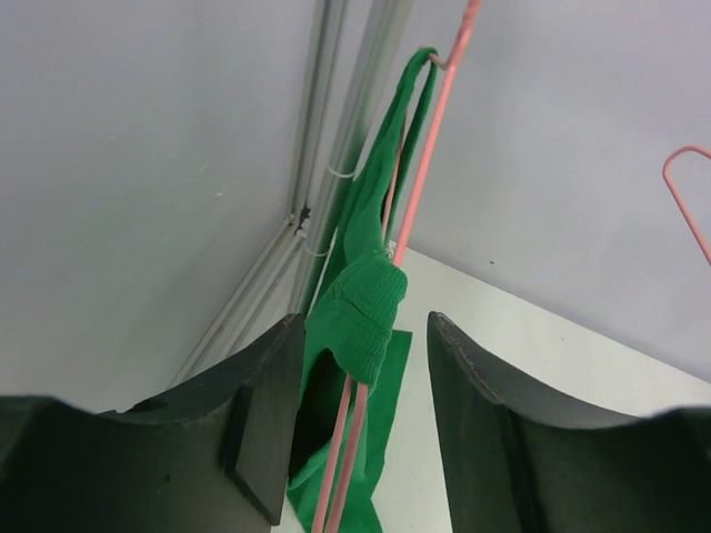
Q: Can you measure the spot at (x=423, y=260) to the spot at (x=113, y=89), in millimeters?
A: It comes to 551 millimeters.
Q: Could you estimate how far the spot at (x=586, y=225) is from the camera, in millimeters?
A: About 606 millimeters from the camera.
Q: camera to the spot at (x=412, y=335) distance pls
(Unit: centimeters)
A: Close to 64.8 centimeters.
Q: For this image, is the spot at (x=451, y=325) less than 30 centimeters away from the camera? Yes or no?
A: yes
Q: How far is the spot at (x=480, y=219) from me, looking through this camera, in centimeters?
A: About 66.2 centimeters.
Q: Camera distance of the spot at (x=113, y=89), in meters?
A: About 0.262 meters.
